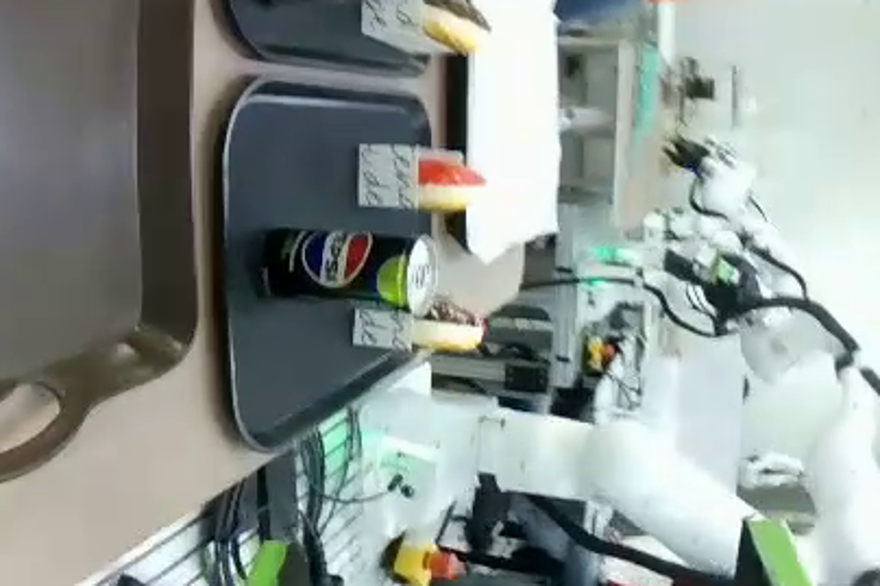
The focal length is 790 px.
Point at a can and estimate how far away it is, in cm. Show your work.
Position in the image: (308, 262)
Edge pixels: (262, 261), (435, 276)
Apparent size = √((435 − 262)² + (276 − 261)²) = 174 px
True size ≈ 11.9 cm
Distance = focal length × true size ÷ apparent size = 790 × 11.9 ÷ 174 = 54.0 cm
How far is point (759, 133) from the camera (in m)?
4.178
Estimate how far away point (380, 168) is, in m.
0.645
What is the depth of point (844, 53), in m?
3.842
